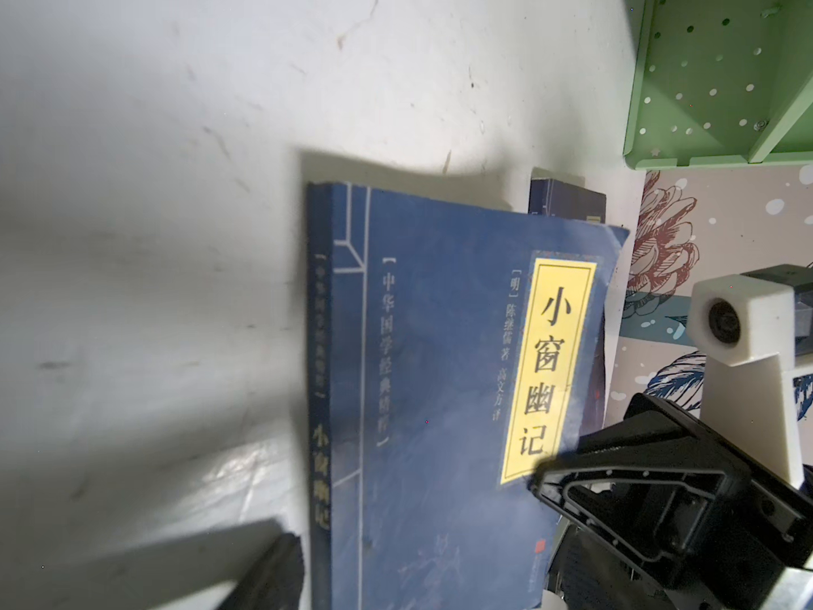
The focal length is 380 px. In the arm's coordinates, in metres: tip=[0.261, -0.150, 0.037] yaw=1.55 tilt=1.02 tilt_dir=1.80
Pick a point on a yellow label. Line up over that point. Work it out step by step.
Yellow label: pixel (559, 279)
Going straight down, the gripper lands at: (363, 519)
Error right in the picture ≈ 0.083 m
Error up in the picture ≈ 0.055 m
Picture right, in the arm's axes = (cos(yaw), sin(yaw)) = (cos(1.55), sin(1.55)) = (0.021, 1.000)
Picture up, in the arm's axes = (-sin(yaw), cos(yaw)) = (-1.000, 0.021)
Move = error right * picture right + error up * picture up = 0.083 * (0.021, 1.000) + 0.055 * (-1.000, 0.021) = (-0.053, 0.084) m
Target = tip + move = (0.261, -0.150) + (-0.053, 0.084) = (0.208, -0.066) m
Length of the move = sqrt((-0.053)^2 + 0.084^2) = 0.099 m
Lined up before the move (within 0.02 m)? 0.099 >= 0.02, so no
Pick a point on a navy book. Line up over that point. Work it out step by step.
Navy book: pixel (457, 296)
Going straight down, the gripper lands at: (363, 519)
Error right in the picture ≈ 0.035 m
Error up in the picture ≈ 0.054 m
Picture right, in the arm's axes = (cos(yaw), sin(yaw)) = (cos(1.55), sin(1.55)) = (0.021, 1.000)
Picture up, in the arm's axes = (-sin(yaw), cos(yaw)) = (-1.000, 0.021)
Move = error right * picture right + error up * picture up = 0.035 * (0.021, 1.000) + 0.054 * (-1.000, 0.021) = (-0.053, 0.036) m
Target = tip + move = (0.261, -0.150) + (-0.053, 0.036) = (0.208, -0.114) m
Length of the move = sqrt((-0.053)^2 + 0.036^2) = 0.064 m
Lined up before the move (within 0.02 m)? 0.064 >= 0.02, so no
